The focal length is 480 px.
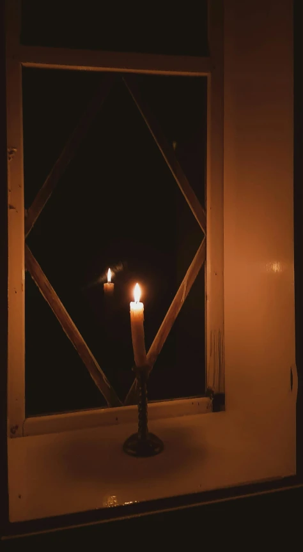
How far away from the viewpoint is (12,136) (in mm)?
1052

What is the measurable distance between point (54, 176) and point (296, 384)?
711 millimetres

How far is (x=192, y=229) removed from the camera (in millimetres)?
1250

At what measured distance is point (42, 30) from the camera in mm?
1077

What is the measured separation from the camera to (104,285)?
3.56 ft

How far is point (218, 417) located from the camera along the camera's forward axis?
1133mm

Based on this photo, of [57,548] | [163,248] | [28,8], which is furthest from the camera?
[163,248]

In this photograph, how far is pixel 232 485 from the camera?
0.76m

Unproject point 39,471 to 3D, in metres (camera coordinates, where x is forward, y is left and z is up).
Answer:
(0.87, 0.20, -0.35)

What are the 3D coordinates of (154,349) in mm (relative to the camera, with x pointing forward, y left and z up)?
(1199, -7, -181)

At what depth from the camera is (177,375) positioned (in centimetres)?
126

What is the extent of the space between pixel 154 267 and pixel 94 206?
22 cm

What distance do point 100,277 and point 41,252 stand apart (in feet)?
0.52

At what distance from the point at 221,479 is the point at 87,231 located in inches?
25.6

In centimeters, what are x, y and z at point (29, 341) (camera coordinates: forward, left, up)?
(115, 29, -16)

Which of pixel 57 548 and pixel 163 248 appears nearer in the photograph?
pixel 57 548

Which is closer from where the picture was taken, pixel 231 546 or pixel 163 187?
pixel 231 546

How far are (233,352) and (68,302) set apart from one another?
16.6 inches

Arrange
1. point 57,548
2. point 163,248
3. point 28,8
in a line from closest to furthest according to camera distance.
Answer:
point 57,548 → point 28,8 → point 163,248

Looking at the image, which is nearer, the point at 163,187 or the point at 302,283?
the point at 302,283

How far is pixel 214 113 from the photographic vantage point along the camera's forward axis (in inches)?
46.4

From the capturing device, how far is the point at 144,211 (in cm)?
124

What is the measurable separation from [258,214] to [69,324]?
1.64 ft
